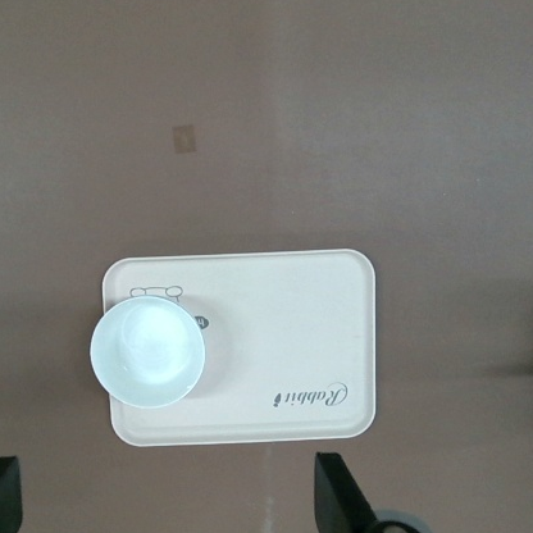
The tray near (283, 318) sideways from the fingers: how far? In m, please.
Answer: 0.103 meters right
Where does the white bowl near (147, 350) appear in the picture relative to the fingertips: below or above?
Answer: above
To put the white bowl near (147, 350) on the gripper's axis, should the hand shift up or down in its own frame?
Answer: down
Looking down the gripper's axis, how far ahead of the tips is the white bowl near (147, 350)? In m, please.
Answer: 0.388 meters
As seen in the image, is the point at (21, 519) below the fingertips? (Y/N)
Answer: Y
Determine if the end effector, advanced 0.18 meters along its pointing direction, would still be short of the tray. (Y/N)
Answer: Y
